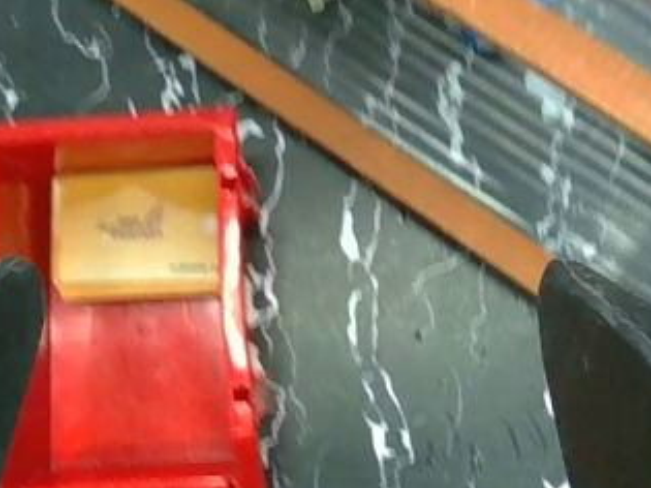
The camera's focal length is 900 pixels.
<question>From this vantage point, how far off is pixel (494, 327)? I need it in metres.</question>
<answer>~0.446 meters.</answer>
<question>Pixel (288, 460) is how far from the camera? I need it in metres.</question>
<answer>~0.443 meters.</answer>
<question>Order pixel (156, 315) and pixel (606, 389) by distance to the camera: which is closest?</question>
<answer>Pixel (606, 389).</answer>
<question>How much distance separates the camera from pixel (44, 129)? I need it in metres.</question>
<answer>~0.391 meters.</answer>
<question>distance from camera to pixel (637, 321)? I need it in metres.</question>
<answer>~0.110 meters.</answer>
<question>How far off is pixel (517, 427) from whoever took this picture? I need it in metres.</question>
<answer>~0.439 meters.</answer>
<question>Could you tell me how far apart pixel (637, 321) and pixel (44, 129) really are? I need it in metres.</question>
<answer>~0.329 meters.</answer>
